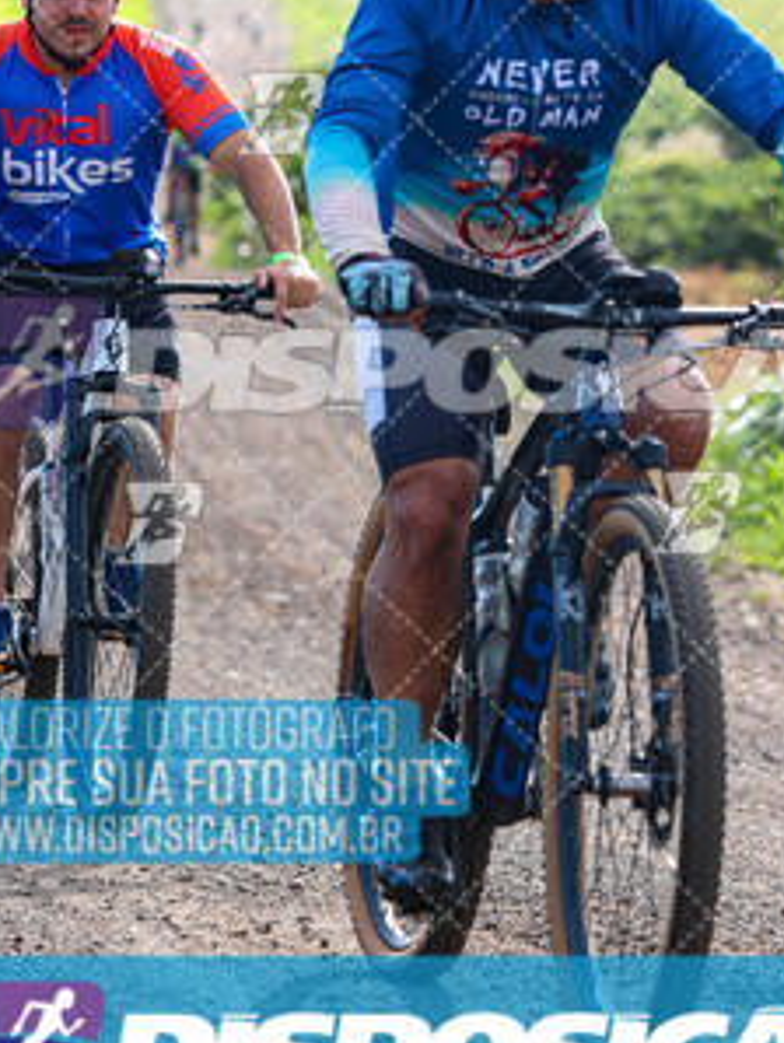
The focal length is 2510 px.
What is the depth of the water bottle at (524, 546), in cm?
514.1
